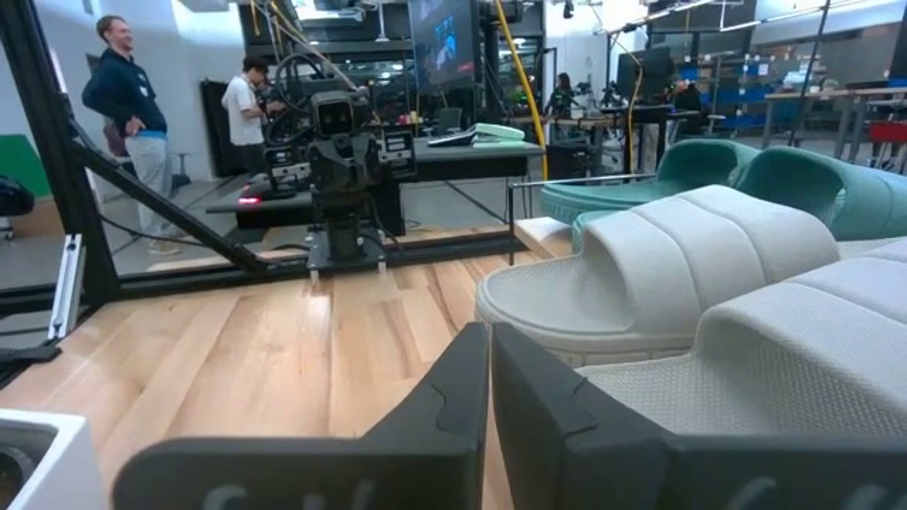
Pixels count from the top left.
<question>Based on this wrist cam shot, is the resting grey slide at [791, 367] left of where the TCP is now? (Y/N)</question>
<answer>N</answer>
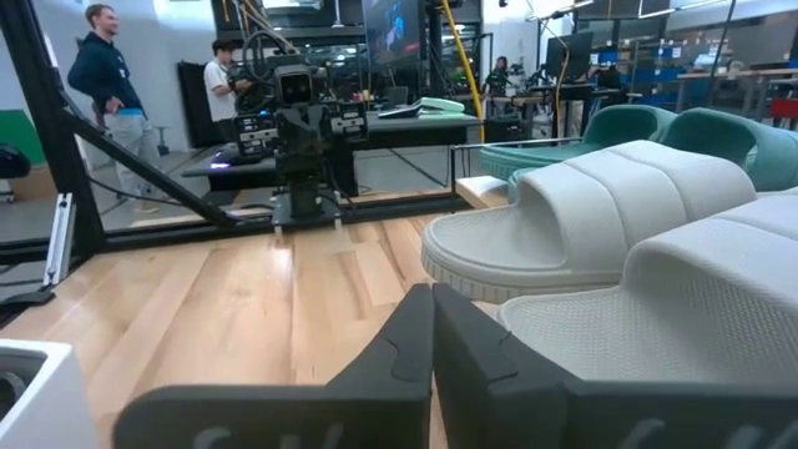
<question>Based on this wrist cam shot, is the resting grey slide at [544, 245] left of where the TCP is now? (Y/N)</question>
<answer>N</answer>
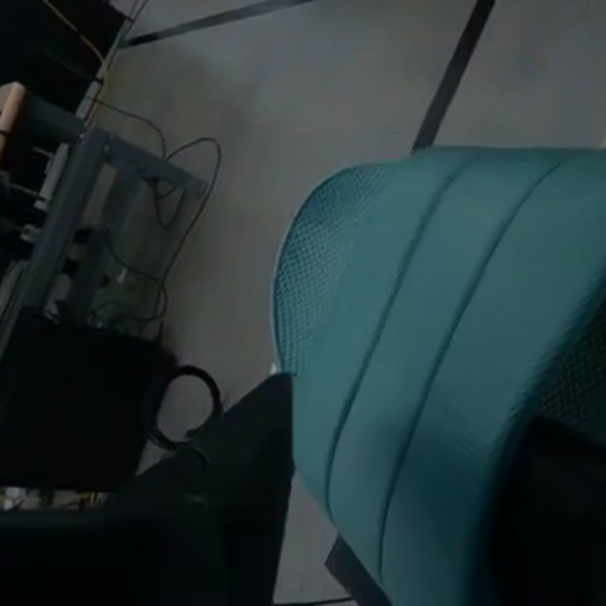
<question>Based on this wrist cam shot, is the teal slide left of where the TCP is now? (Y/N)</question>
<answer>N</answer>
